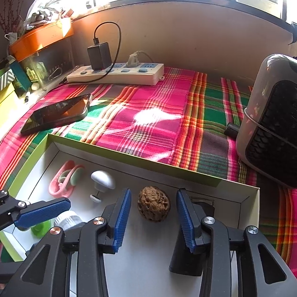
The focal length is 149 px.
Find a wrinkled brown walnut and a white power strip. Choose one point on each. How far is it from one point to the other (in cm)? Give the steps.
Wrinkled brown walnut: at (153, 206), depth ≈ 10.9 cm
White power strip: at (117, 74), depth ≈ 27.9 cm
Gap in the image plane ≈ 22.4 cm
Depth gap = 27.9 - 10.9 = 17.0 cm
Distance = √(gap in the image plane² + depth gap²) = √(22.4² + 17.0²) = 28.1 cm
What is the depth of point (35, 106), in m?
0.29
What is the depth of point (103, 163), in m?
0.16
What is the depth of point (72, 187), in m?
0.14
